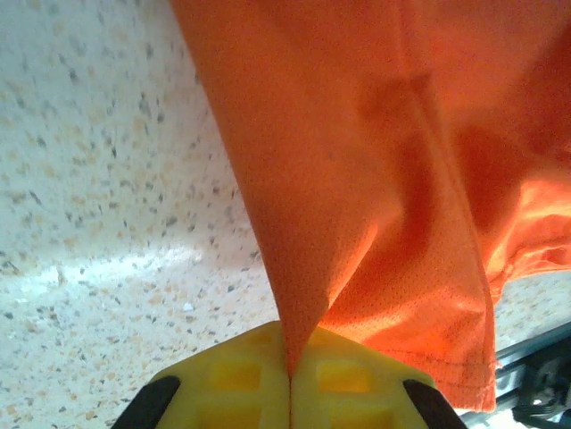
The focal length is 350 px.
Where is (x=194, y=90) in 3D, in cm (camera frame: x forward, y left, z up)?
(12.2, 3.2, 4.3)

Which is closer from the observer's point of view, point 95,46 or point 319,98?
point 95,46

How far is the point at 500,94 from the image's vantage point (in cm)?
16.9

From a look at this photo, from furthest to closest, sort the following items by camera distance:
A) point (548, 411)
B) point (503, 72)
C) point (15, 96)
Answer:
point (548, 411) → point (503, 72) → point (15, 96)

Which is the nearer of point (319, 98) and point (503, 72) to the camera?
point (319, 98)

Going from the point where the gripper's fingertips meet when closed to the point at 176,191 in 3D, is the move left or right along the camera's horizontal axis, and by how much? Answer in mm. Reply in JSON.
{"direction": "left", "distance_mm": 42}

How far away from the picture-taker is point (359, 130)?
0.449 ft

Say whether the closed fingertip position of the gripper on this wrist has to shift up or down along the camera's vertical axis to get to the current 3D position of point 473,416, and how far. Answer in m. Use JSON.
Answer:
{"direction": "down", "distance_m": 0.117}

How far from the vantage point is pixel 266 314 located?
0.161 metres

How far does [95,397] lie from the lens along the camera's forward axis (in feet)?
0.459

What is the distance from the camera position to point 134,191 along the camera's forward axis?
123mm

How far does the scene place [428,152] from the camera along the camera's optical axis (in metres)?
0.141

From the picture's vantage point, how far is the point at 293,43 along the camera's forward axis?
4.90 inches

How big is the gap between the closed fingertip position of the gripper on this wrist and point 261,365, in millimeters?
25

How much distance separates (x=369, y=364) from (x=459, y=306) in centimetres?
6.6

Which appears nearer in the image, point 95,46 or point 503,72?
point 95,46

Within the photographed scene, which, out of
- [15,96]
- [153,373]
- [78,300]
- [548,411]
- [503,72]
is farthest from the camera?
[548,411]

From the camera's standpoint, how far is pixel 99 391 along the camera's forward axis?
0.458 ft

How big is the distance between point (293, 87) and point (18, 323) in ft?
0.417

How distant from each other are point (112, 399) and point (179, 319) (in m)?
0.043

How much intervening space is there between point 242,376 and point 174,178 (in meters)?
0.080

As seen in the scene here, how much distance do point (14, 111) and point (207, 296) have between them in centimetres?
9.2

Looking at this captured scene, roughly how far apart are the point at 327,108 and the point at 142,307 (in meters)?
0.105

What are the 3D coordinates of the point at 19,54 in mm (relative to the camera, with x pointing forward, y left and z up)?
(100, 78, 47)

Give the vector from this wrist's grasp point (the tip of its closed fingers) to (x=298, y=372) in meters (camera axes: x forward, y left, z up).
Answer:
(-0.028, -0.001, 0.004)

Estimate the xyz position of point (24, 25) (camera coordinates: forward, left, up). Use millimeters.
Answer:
(99, 75, 54)

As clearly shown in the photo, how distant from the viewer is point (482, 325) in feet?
0.393
